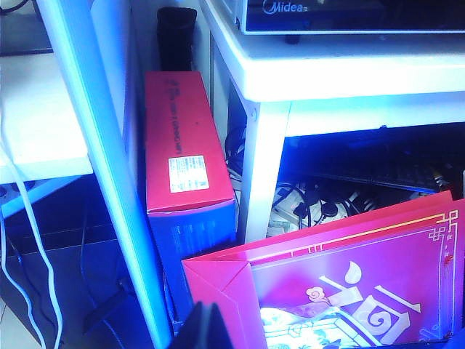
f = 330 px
To spot the red gift bag at <348, 284> near the end of an edge-to-edge sweep of the photo, should the sweep begin at the left or right edge?
A. left
B. right
A. left
With the camera turning rightward, would whatever is at the centre of the current view leave the shot later or earlier than the red gift bag at <348, 284>?
A. earlier
B. later
A. earlier
